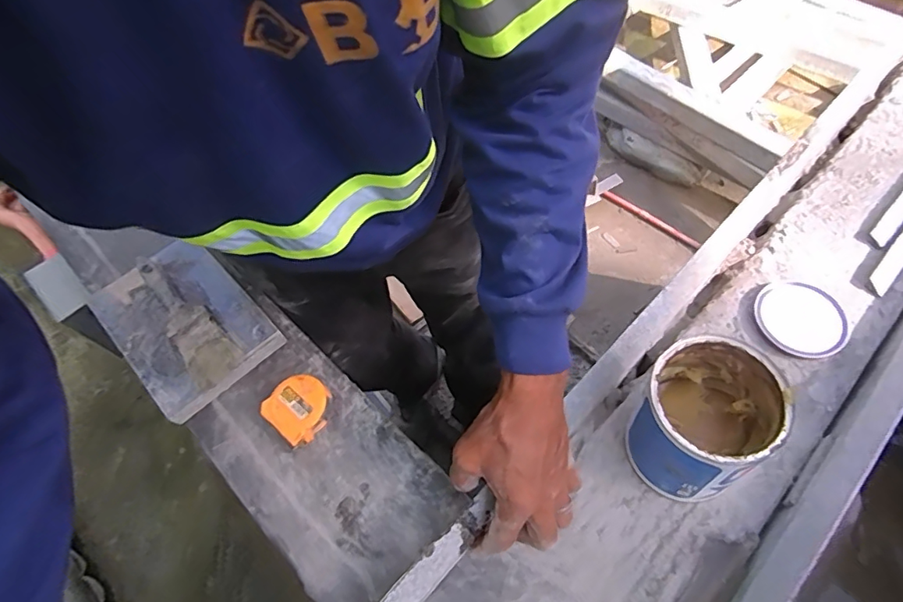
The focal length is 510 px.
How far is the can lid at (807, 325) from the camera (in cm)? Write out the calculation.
Endpoints: (754, 320), (847, 320)
Actual size ≈ 9.8 cm
Size in the image = 847 - 754 = 93 px
Depth = focal length * actual size / size in the image = 510 * 9.8 / 93 = 53.7 cm
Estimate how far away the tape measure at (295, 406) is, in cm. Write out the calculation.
Endpoints: (323, 383), (276, 430)
Actual size ≈ 6.5 cm
Size in the image = sqrt((323 - 276)^2 + (430 - 383)^2) = 66 px
Depth = focal length * actual size / size in the image = 510 * 6.5 / 66 = 50.2 cm
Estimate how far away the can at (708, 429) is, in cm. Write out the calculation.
Endpoints: (628, 424), (790, 424)
Actual size ≈ 13.5 cm
Size in the image = 790 - 628 = 162 px
Depth = focal length * actual size / size in the image = 510 * 13.5 / 162 = 42.5 cm
